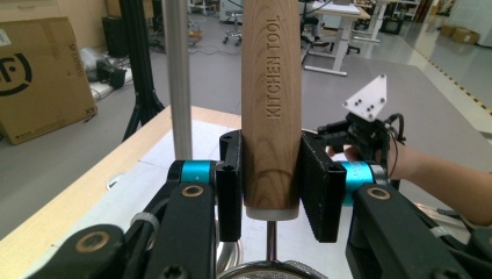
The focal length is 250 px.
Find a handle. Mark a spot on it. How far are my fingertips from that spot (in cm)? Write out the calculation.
Where the fingertips would meet: pixel (267, 156), depth ~ 11.4 cm
Handle: pixel (270, 126), depth ~ 9.3 cm
Forward = object depth - fingertip depth = 9.3 - 11.4 = -2.1 cm
Right of the fingertips ~ 0.0 cm
Down from the fingertips ~ -1.2 cm
Distance = sqrt(forward**2 + right**2 + down**2) = sqrt((-2.1)**2 + 0.0**2 + (-1.2)**2) = 2.4 cm
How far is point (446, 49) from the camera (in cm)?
456.5
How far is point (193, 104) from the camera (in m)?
2.142
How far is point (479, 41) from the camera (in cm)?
448.3
